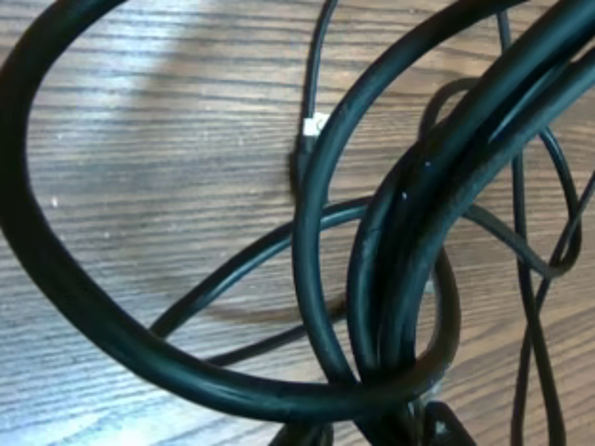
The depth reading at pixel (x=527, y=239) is 291 mm.
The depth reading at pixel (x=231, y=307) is 245 mm.
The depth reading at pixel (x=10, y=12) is 198 mm.
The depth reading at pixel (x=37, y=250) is 78 mm.
